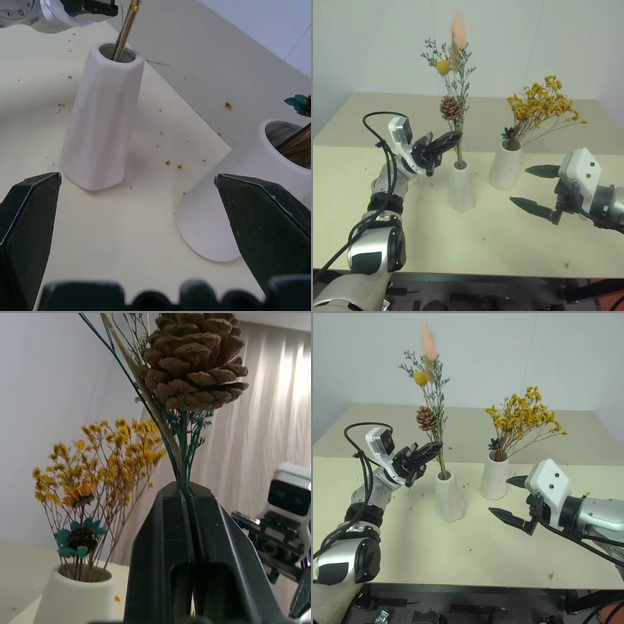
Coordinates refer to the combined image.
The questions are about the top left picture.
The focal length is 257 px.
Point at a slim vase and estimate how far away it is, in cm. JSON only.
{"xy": [102, 123], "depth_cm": 21.8}
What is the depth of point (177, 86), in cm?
46.1
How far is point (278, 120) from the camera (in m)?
0.201
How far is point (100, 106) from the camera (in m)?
0.209
